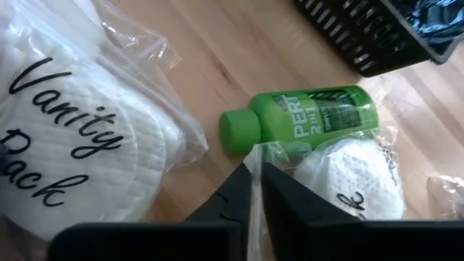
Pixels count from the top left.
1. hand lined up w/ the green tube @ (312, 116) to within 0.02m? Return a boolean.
false
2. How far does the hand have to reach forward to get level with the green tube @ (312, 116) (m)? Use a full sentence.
In the gripper's forward direction, the gap from the tips to the green tube @ (312, 116) measures 0.025m.
